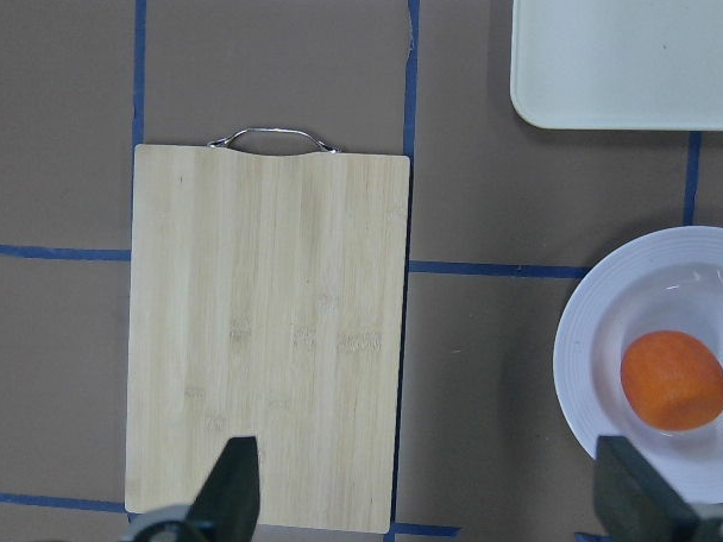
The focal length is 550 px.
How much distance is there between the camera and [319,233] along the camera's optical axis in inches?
18.89

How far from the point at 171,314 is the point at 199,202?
0.338ft

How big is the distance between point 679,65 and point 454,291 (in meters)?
0.266

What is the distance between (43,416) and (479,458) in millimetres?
407

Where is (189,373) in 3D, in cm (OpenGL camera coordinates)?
(-15.4, -9.2, -49.8)

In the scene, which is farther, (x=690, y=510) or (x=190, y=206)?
(x=190, y=206)

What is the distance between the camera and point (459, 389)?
49.0 cm

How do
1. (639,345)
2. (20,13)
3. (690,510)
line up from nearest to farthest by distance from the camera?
(690,510)
(639,345)
(20,13)

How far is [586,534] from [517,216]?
0.950 ft

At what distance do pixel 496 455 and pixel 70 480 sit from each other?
1.304 feet

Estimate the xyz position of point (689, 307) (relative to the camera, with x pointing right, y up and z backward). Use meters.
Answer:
(0.277, -0.031, -0.462)

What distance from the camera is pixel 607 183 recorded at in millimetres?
471

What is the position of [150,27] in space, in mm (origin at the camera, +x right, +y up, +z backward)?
(-188, 217, -492)

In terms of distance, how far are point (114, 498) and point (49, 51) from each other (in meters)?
0.416

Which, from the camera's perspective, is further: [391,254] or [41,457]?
[41,457]

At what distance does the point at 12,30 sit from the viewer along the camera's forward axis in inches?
19.77

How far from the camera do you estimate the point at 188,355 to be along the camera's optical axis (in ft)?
1.630

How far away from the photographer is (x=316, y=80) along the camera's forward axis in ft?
1.587

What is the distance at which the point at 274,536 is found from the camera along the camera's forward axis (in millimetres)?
509

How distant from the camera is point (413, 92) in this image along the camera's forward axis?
47.8cm

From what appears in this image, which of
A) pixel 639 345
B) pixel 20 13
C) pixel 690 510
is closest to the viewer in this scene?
pixel 690 510

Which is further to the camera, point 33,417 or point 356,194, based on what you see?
point 33,417

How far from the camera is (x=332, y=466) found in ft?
1.615
